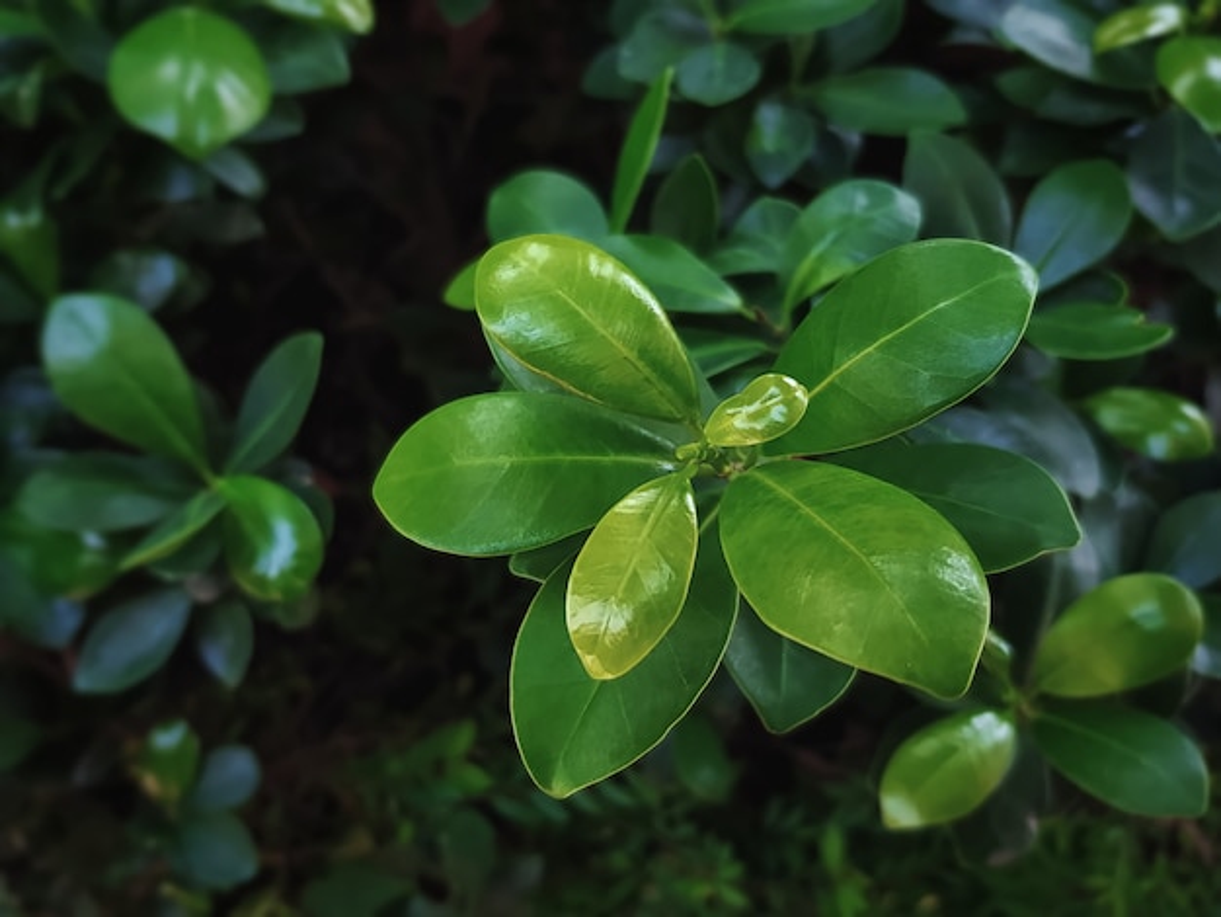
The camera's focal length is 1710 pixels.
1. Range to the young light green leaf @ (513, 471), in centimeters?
33.8 centimeters.
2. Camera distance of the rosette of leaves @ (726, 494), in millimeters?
340 millimeters from the camera.
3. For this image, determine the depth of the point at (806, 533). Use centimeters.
Roughly 32.1 centimeters.
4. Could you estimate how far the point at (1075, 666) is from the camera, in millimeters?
423 millimeters, roughly.
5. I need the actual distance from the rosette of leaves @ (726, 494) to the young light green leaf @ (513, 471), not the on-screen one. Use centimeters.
roughly 4.2 centimeters
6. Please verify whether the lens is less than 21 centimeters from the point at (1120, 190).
no
